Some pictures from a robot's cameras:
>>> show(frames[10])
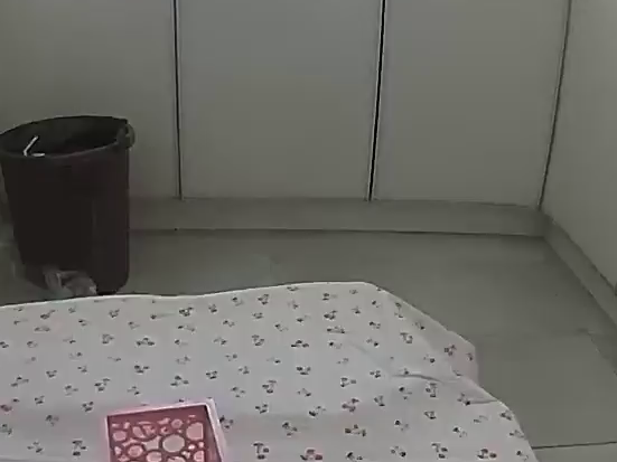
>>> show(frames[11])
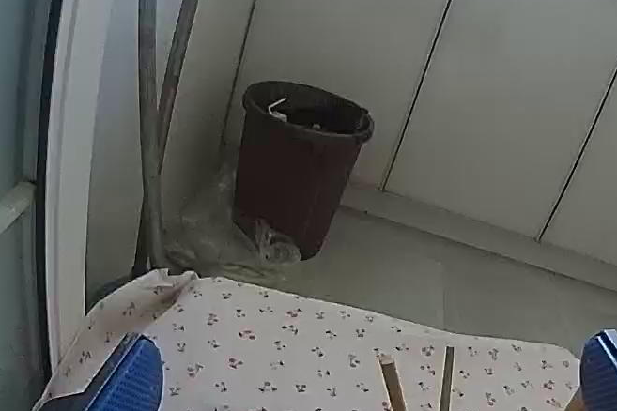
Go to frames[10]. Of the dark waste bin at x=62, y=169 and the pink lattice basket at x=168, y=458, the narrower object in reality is the pink lattice basket.
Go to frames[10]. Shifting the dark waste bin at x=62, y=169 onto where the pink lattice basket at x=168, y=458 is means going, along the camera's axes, 224 millimeters right, 346 millimeters down and 651 millimeters back.
